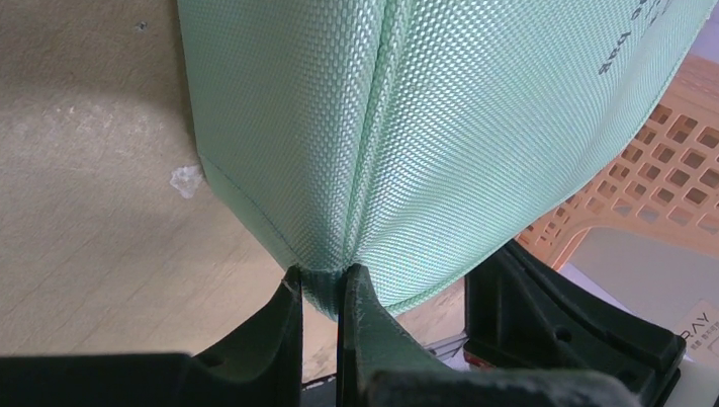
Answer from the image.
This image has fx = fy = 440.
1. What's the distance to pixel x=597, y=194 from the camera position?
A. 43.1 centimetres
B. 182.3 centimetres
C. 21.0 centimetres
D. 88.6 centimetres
A. 43.1 centimetres
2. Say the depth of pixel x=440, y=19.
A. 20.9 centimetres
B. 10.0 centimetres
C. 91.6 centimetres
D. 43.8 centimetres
B. 10.0 centimetres
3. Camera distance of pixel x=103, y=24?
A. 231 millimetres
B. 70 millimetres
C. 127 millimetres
C. 127 millimetres
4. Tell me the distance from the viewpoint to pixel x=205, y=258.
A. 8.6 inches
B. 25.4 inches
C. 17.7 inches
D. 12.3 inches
A. 8.6 inches
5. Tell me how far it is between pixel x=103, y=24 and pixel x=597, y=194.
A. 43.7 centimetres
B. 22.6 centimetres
A. 43.7 centimetres
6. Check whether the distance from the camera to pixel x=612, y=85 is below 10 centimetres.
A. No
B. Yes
A. No
